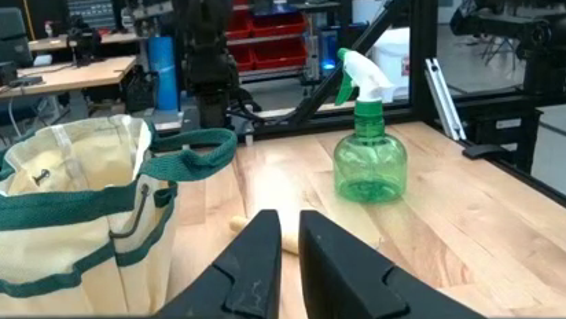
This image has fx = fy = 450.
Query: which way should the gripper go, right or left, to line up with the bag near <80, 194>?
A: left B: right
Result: A
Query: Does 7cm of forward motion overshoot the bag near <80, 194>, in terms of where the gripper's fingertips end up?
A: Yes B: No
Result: B
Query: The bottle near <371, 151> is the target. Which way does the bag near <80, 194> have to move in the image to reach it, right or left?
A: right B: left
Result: A
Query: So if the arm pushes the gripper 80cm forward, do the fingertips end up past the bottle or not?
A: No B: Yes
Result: B
